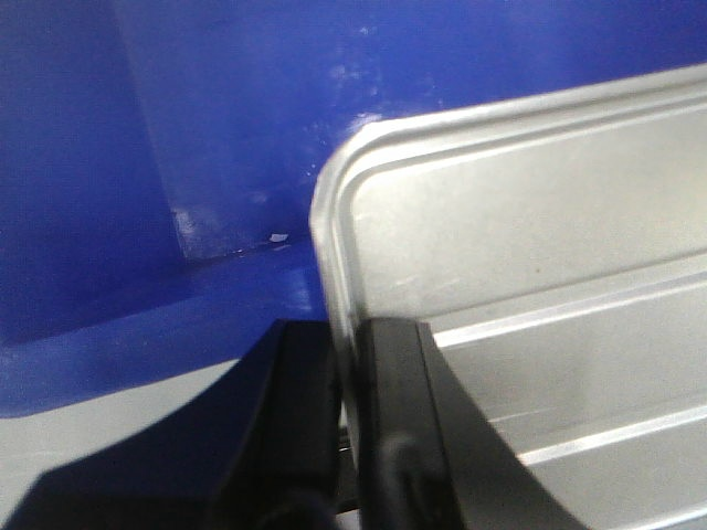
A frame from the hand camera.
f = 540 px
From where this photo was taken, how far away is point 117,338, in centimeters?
I'd estimate 14.2 cm.
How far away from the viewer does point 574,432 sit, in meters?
About 0.140 m from the camera.
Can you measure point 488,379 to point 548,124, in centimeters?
Just about 6.0 cm.
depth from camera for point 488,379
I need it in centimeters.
Point 488,379 sits about 13.1 cm away.
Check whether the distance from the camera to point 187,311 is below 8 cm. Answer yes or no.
No.
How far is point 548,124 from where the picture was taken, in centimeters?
11.9 cm from the camera.
